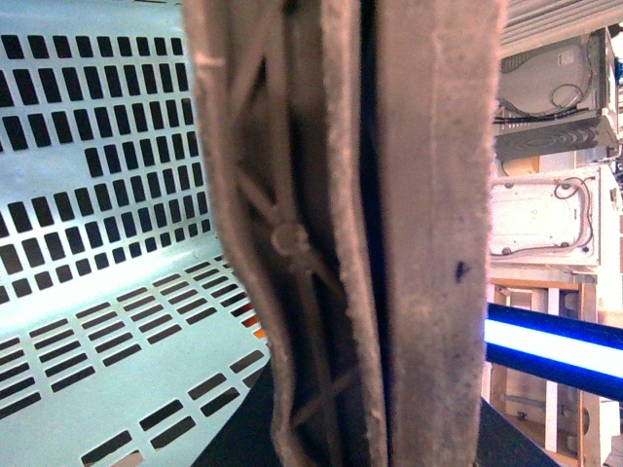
3D distance between the spot at x=159, y=40 and the spot at x=110, y=374: 23 centimeters
viewer distance to the spot at x=121, y=190: 30 centimeters
depth of the spot at x=295, y=415: 6 centimeters
closest between the spot at x=175, y=256 and the spot at x=125, y=310: the spot at x=125, y=310
the spot at x=110, y=374 observed depth: 24 centimeters
camera depth of the spot at x=268, y=430: 6 centimeters
distance camera to the spot at x=159, y=40: 28 centimeters
